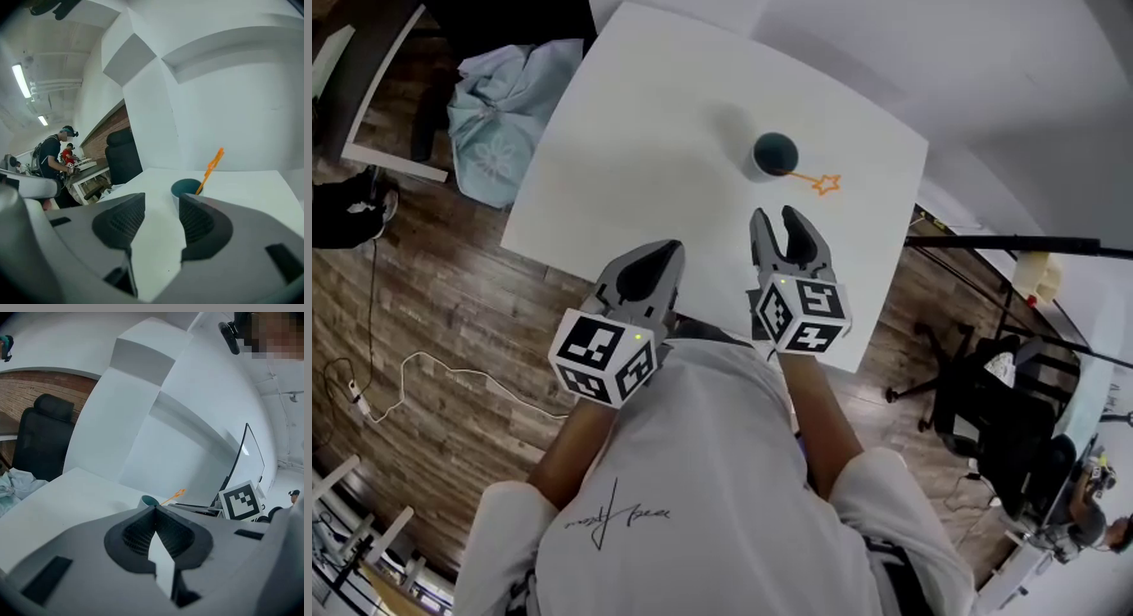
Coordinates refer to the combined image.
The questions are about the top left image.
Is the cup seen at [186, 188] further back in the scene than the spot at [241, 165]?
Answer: no
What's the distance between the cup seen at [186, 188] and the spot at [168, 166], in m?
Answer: From the cup seen at [186, 188] to the spot at [168, 166] it is 0.371 m.
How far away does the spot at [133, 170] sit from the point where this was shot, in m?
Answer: In camera coordinates, the spot at [133, 170] has a depth of 0.904 m.
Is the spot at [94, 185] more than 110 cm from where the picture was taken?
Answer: yes
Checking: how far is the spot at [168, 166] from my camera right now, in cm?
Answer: Along the camera's viewing axis, the spot at [168, 166] is 58.9 cm out.
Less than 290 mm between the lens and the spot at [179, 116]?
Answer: no
